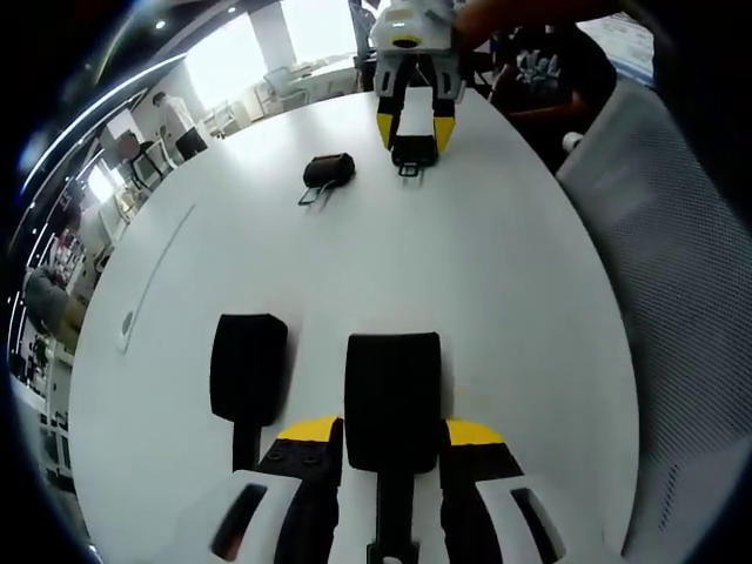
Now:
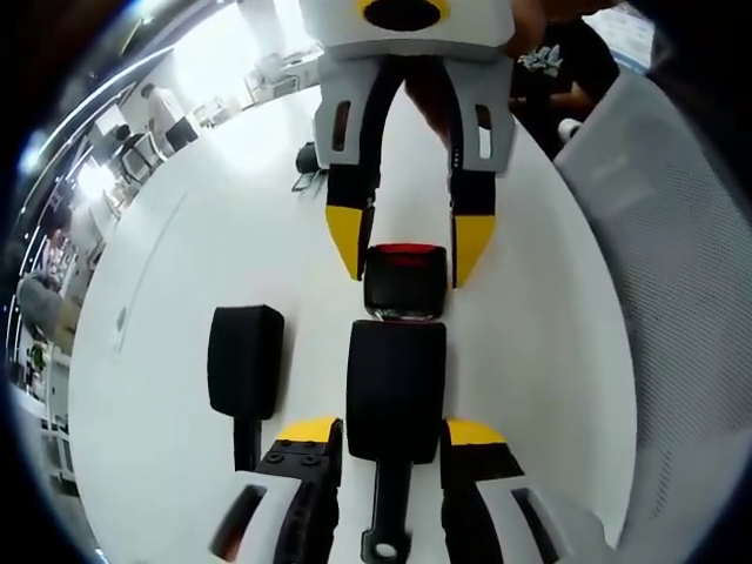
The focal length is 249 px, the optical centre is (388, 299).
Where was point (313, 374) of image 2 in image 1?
[314, 383]
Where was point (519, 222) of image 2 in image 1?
[521, 236]
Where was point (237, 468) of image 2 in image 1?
[237, 468]
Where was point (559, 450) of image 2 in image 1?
[559, 463]
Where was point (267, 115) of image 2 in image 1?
[276, 128]
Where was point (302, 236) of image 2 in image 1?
[308, 248]
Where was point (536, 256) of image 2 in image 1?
[537, 270]
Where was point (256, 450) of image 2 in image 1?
[255, 456]
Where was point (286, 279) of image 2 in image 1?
[290, 289]
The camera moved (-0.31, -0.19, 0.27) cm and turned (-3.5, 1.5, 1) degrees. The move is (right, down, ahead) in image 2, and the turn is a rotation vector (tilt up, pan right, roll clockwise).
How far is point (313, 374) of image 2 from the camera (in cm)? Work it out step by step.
Match in image 1: (314, 383)
Lens distortion: small
Without the rotation = (314, 383) rotated by (3.5, -1.5, -1) degrees = (310, 368)
Parallax in y = 368 − 374 = -6 px, too small to triangulate
Estimated depth ≈ 14.7 cm
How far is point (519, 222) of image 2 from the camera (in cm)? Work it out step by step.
Match in image 1: (521, 236)
Lens distortion: too large to triangulate
Estimated depth ≈ 17.8 cm
